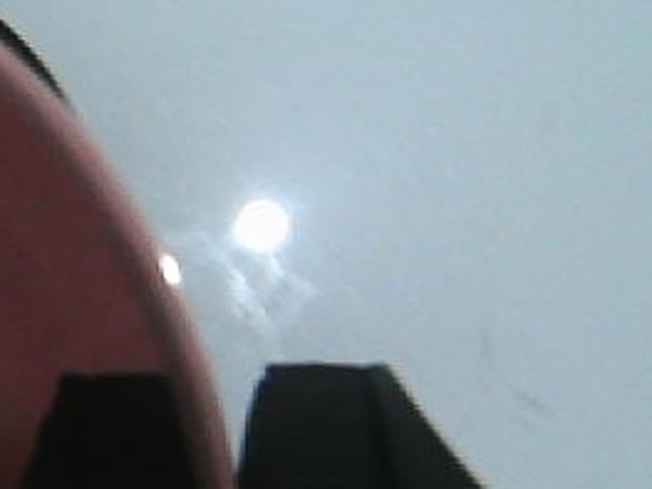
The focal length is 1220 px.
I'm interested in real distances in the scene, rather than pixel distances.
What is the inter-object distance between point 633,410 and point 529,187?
79mm

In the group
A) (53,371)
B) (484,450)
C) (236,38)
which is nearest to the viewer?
(53,371)

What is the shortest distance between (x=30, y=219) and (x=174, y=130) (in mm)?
256

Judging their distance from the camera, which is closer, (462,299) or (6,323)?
(6,323)

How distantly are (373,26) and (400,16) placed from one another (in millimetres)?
12

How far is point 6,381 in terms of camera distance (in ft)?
0.51

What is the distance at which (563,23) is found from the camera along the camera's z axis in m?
0.46

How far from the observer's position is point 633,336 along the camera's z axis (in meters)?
0.41

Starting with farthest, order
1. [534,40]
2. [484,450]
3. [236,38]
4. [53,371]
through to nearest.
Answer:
[534,40] > [236,38] > [484,450] > [53,371]

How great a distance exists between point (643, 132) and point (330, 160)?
115 mm

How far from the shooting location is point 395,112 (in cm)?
42.1

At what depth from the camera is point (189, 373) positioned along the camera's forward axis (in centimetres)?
11.2

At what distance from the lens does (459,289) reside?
0.40 meters

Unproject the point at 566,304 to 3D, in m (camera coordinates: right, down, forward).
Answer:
(0.076, 0.018, 0.405)

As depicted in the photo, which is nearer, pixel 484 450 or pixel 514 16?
pixel 484 450

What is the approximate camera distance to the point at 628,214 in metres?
0.43

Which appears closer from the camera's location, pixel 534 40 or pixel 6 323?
pixel 6 323

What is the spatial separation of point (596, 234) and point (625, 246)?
10mm

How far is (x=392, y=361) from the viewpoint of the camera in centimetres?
38.1

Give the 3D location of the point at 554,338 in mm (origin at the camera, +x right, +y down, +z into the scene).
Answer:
(71, 29, 398)

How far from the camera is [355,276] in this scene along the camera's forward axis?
391 millimetres

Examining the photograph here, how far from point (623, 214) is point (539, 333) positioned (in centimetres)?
5.7

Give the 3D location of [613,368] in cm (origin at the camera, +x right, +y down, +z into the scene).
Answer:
(8.9, 3.8, 39.9)
